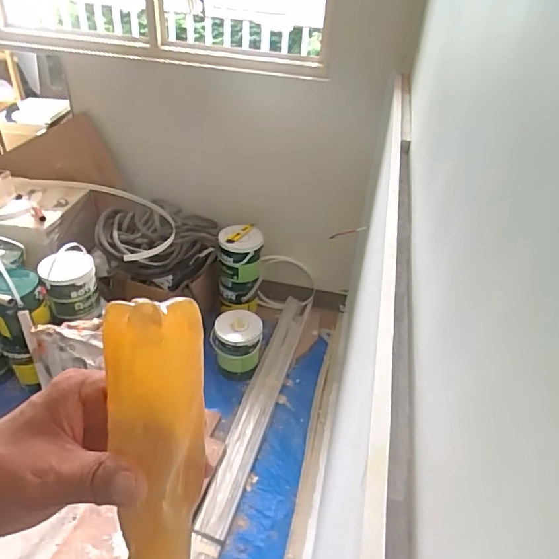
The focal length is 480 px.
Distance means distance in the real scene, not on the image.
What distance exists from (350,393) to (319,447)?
26.4 centimetres

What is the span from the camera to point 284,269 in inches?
82.17

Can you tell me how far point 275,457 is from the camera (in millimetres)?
1581

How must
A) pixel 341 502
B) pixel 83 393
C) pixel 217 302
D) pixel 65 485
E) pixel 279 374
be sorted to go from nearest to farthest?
pixel 65 485 < pixel 83 393 < pixel 341 502 < pixel 279 374 < pixel 217 302

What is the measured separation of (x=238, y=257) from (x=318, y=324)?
1.611 feet

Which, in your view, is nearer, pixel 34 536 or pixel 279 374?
pixel 34 536

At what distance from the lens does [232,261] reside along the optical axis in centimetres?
183.1

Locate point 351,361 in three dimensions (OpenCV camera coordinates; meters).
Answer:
(0.288, 0.330, 1.912)

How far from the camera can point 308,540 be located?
137.2 centimetres

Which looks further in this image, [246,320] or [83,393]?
[246,320]

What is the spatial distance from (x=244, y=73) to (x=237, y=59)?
61 millimetres

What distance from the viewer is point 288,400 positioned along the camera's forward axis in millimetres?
1769

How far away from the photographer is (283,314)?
2095 mm

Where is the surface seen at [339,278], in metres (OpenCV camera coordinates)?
(0.265, -0.004, 2.086)

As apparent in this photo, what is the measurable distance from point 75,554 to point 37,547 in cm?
10.0

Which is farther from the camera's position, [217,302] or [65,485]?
[217,302]

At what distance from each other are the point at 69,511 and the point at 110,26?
1.636m

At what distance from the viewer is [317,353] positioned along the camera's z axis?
6.391 ft

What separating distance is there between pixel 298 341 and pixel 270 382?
0.759 feet

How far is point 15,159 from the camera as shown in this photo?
216.2 cm

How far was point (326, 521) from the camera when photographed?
1.419 metres

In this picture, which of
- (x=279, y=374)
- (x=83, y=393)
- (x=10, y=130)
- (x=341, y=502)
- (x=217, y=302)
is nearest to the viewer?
(x=83, y=393)

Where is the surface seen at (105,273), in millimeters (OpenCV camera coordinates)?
(-684, -22, 1871)
